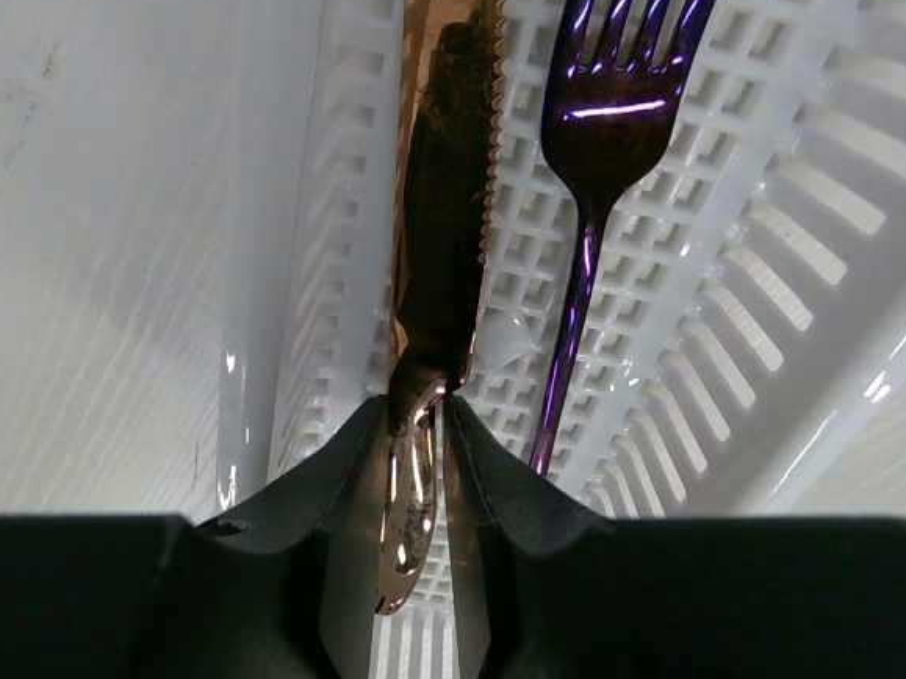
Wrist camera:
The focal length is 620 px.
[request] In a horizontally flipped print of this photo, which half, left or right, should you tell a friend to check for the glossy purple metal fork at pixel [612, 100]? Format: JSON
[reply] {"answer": "left"}
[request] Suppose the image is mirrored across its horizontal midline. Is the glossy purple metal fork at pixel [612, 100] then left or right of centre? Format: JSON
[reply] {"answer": "right"}
